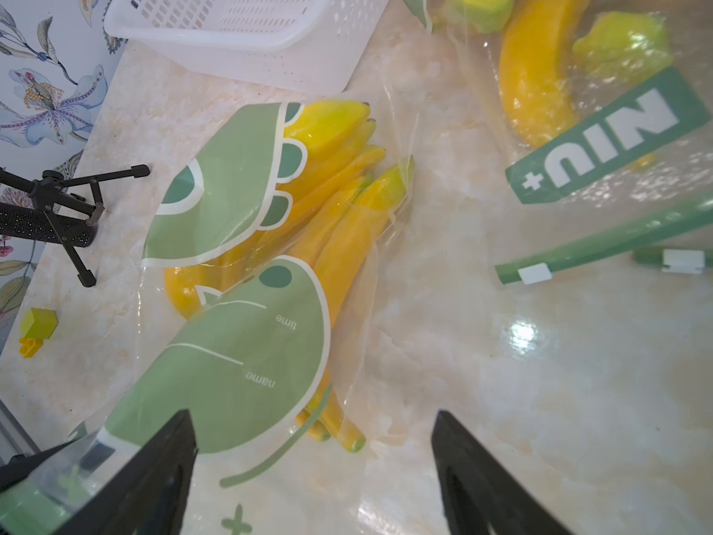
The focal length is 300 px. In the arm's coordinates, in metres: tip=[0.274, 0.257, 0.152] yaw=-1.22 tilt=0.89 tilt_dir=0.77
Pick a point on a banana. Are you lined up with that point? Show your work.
Banana: at (542, 23)
Spot straight below the gripper: (409, 398)
Error right in the image ≈ 0.104 m
Error up in the image ≈ 0.186 m
Image right, in the arm's axes = (cos(yaw), sin(yaw)) = (cos(-1.22), sin(-1.22)) = (0.344, -0.939)
Image up, in the arm's axes = (-sin(yaw), cos(yaw)) = (0.939, 0.344)
Move = error right · image right + error up · image up = 0.104 · (0.344, -0.939) + 0.186 · (0.939, 0.344) = (0.210, -0.034) m
Goal = tip + move = (0.274, 0.257) + (0.210, -0.034) = (0.484, 0.223) m
Distance to move = √(0.210² + (-0.034)²) = 0.213 m
Lined up (within 0.02 m)? 0.213 ≥ 0.02, so no
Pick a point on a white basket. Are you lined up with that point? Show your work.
White basket: at (290, 44)
Spot straight below the gripper: (409, 398)
Error right in the image ≈ -0.040 m
Error up in the image ≈ 0.217 m
Image right, in the arm's axes = (cos(yaw), sin(yaw)) = (cos(-1.22), sin(-1.22)) = (0.344, -0.939)
Image up, in the arm's axes = (-sin(yaw), cos(yaw)) = (0.939, 0.344)
Move = error right · image right + error up · image up = -0.040 · (0.344, -0.939) + 0.217 · (0.939, 0.344) = (0.190, 0.112) m
Goal = tip + move = (0.274, 0.257) + (0.190, 0.112) = (0.464, 0.369) m
Distance to move = √(0.190² + 0.112²) = 0.221 m
Lined up (within 0.02 m)? 0.221 ≥ 0.02, so no
